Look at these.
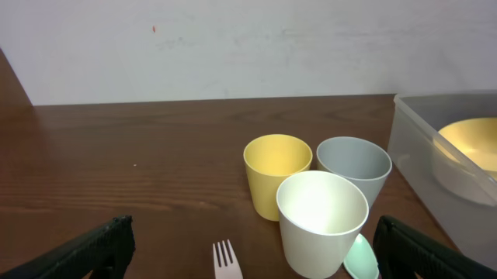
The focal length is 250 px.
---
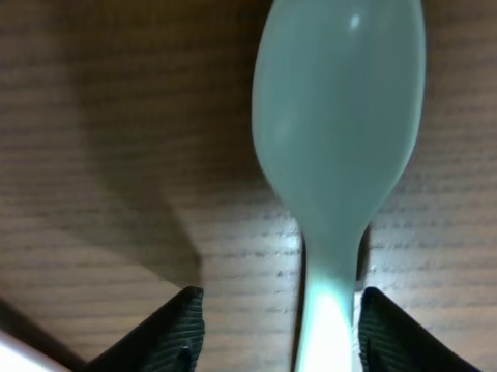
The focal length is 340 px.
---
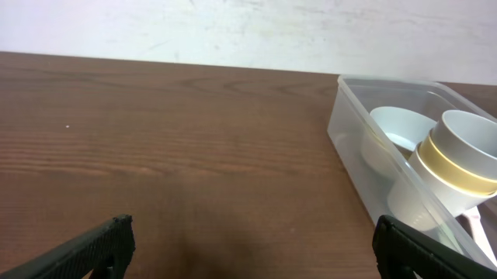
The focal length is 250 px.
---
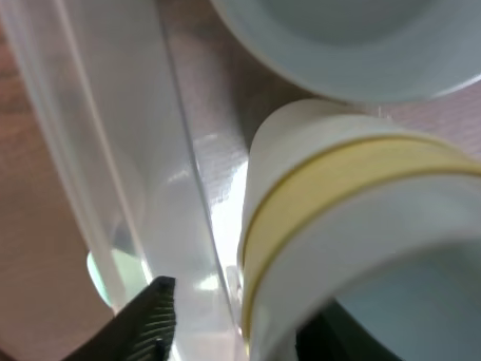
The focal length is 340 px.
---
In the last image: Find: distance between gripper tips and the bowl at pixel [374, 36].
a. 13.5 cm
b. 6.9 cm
a.

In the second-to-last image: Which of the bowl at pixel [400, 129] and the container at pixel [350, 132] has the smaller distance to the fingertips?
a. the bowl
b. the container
b.

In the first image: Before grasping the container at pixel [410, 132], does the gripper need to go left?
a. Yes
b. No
b.

